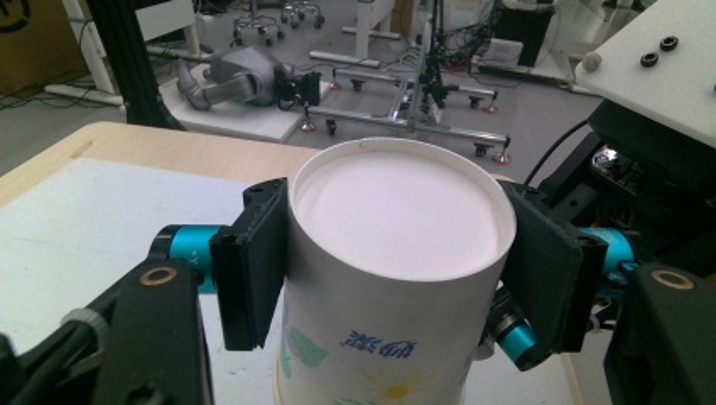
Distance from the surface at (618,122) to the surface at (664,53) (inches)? about 0.9 inches
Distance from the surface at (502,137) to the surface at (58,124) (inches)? about 78.5 inches
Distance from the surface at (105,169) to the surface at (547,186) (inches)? about 17.2 inches
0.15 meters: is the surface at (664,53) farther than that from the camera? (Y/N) N
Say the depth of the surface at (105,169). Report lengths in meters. about 0.403 meters
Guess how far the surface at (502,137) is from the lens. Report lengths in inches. about 63.8 inches
